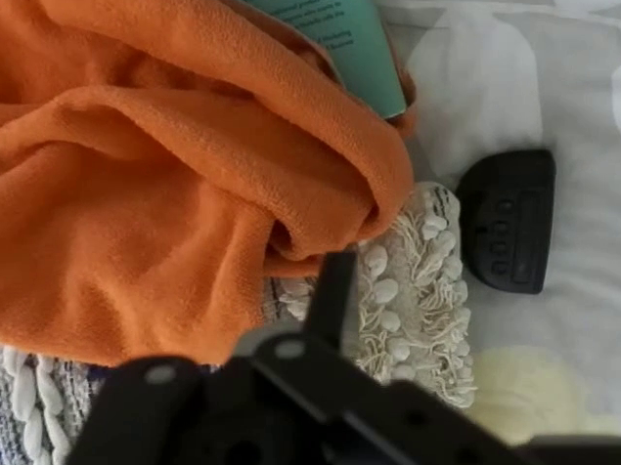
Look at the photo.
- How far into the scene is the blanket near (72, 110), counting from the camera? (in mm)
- approximately 370 mm
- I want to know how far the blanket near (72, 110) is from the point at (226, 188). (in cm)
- approximately 8.4 cm
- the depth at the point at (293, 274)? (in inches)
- approximately 15.2 in
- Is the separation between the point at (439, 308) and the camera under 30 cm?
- no
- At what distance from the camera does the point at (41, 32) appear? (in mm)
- approximately 394 mm
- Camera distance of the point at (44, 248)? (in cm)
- approximately 38.1 cm
